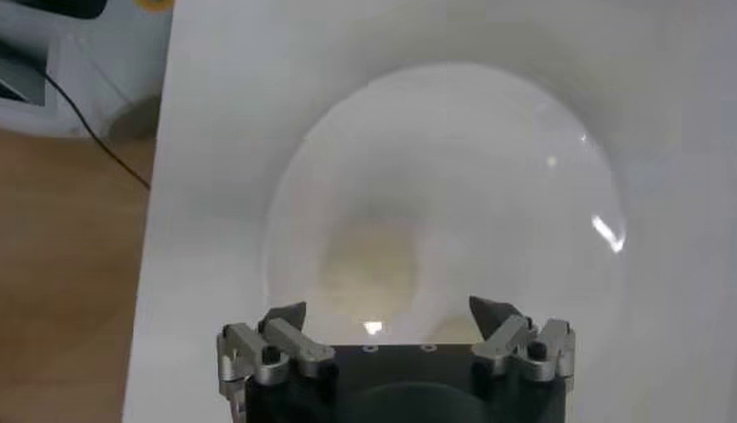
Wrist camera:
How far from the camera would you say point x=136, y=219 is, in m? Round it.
Point x=136, y=219 sits about 1.01 meters away.
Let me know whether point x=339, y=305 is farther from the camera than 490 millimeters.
no
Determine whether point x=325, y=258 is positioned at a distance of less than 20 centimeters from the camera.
no
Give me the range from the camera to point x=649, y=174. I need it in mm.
It's roughly 385 millimeters from the lens.
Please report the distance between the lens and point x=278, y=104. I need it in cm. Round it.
I'd estimate 32 centimeters.
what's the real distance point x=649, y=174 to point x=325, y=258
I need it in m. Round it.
Somewhere around 0.32 meters.
